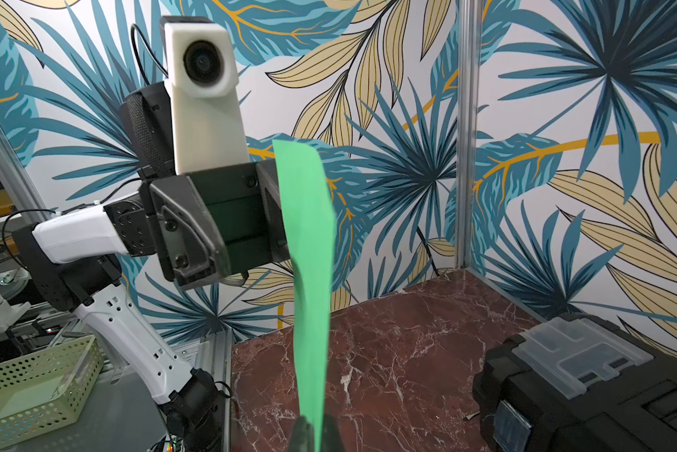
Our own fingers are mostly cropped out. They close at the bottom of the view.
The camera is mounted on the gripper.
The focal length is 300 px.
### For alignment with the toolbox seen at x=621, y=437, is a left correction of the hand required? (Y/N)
N

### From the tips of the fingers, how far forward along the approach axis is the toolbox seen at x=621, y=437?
13.6 centimeters

